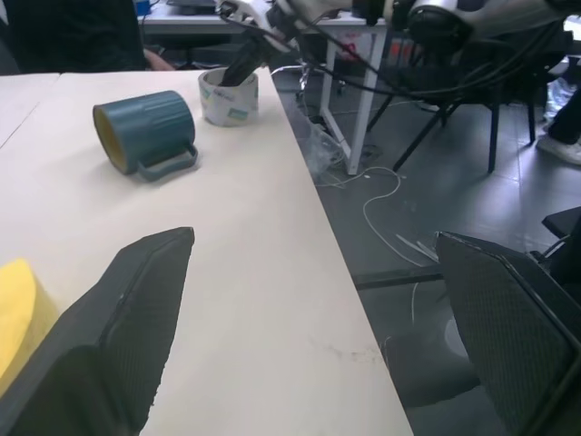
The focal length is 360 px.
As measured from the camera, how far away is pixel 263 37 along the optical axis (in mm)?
469

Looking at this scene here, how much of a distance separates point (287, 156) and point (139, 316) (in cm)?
45.6

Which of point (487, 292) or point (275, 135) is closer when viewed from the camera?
point (487, 292)

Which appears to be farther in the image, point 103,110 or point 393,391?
point 103,110

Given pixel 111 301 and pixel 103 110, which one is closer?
pixel 111 301

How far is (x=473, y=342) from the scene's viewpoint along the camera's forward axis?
8.3 cm

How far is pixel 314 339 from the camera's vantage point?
0.916 feet

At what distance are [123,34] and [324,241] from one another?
0.903 meters

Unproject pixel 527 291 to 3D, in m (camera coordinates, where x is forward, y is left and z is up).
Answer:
(0.066, -0.045, -0.014)

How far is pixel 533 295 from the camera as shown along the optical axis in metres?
0.065

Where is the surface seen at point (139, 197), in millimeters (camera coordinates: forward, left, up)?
(433, 182, 26)

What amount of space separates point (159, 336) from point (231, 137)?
0.499 meters

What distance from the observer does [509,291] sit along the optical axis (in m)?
0.070

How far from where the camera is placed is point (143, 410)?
0.226ft

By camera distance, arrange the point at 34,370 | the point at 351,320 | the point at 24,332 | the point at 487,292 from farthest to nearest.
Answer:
the point at 351,320 → the point at 24,332 → the point at 487,292 → the point at 34,370

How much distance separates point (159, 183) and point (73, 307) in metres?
0.410

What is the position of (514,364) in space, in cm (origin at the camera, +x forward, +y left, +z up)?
(6.9, -4.4, -2.9)

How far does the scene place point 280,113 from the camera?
600 mm

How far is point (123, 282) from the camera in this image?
0.219 ft

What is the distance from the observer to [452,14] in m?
0.370

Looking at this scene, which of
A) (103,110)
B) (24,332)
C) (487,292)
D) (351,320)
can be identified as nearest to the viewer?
(487,292)

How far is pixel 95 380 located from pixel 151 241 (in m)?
0.032
